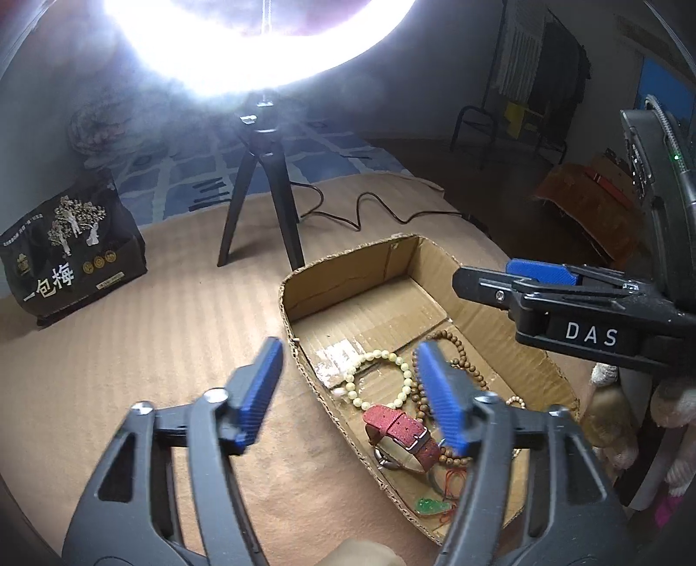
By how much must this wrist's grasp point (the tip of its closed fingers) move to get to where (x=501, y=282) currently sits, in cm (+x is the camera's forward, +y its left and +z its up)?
(-1.0, -7.7, 3.1)

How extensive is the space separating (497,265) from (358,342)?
0.257 meters

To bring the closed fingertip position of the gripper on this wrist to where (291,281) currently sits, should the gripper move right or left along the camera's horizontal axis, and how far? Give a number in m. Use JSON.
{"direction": "left", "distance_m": 0.049}

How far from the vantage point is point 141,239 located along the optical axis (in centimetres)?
29.7

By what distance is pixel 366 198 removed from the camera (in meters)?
0.439

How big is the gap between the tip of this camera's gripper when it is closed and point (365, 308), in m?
0.150

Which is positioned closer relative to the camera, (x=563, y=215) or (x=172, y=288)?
(x=172, y=288)

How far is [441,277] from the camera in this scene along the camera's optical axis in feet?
0.908

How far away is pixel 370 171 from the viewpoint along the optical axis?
0.545 meters

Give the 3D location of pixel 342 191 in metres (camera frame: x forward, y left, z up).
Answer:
(0.449, 0.012, 0.143)

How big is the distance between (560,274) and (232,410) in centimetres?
20.1

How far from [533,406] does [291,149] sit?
697mm

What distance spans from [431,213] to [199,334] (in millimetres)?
391

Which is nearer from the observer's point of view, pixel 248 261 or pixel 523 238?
pixel 248 261

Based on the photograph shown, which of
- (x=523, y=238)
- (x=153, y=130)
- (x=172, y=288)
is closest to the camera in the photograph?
(x=172, y=288)

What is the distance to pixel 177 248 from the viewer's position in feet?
1.058

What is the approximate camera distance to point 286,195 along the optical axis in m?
0.252

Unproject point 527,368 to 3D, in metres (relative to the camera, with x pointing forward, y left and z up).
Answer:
(0.204, -0.172, -0.090)

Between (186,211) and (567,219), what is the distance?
178.3 centimetres

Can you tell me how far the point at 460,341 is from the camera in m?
0.255

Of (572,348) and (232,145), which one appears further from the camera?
(232,145)

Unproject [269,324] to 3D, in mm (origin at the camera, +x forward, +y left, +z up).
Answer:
(263, 81, -51)

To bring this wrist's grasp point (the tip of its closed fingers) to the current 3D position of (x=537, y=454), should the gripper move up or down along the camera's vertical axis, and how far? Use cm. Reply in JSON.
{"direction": "down", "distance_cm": 2.1}

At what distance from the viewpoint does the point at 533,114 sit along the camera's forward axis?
139.6cm

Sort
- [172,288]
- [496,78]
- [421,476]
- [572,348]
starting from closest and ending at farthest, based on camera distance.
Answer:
[572,348] → [421,476] → [172,288] → [496,78]

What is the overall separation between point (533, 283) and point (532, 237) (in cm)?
125.4

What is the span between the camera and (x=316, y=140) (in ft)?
2.222
